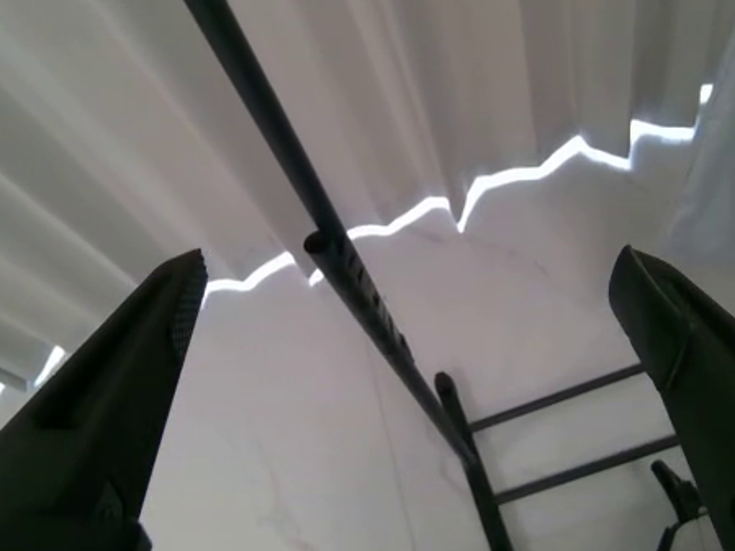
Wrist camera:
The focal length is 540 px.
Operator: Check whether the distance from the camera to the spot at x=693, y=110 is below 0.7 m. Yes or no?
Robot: no
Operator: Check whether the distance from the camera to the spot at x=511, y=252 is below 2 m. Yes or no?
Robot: yes
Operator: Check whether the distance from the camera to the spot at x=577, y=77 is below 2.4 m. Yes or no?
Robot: yes
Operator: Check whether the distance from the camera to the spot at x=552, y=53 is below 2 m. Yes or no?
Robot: yes
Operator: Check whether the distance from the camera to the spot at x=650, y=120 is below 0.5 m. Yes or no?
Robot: no
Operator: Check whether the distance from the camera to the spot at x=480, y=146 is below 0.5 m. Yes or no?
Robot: no
